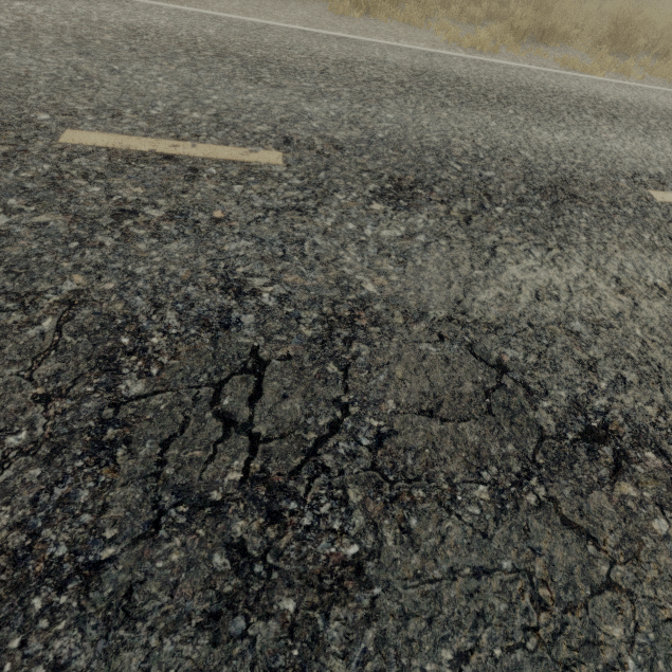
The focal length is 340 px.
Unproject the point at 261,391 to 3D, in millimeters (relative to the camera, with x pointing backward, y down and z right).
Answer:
(-1577, 257, -346)

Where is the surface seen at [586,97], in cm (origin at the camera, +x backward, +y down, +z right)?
(-473, -332, 350)

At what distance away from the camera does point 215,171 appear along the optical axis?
238cm

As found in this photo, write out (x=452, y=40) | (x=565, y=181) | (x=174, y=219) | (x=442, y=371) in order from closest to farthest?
1. (x=442, y=371)
2. (x=174, y=219)
3. (x=565, y=181)
4. (x=452, y=40)

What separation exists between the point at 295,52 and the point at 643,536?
17.3 ft

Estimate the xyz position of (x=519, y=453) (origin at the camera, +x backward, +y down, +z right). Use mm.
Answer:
(-1620, 561, 873)

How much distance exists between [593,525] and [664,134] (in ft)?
17.3

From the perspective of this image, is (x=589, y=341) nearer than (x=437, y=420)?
No

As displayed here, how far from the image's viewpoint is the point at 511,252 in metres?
2.41

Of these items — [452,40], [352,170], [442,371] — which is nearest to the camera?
[442,371]

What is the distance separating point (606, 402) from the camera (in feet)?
6.08

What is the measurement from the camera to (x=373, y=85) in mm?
3743

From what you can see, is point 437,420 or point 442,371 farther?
point 442,371

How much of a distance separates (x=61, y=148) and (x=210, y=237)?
4.22ft

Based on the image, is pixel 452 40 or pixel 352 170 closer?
pixel 352 170

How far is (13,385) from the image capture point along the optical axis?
142 cm

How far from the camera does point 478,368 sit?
6.02 feet

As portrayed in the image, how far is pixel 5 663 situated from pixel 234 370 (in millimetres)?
1128

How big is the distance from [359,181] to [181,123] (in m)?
1.48

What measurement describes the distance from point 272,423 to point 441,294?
49.9 inches

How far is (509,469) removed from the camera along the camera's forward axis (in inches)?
61.9

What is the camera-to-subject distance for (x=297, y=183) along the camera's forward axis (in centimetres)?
246

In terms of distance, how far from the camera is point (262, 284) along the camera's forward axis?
6.24 feet
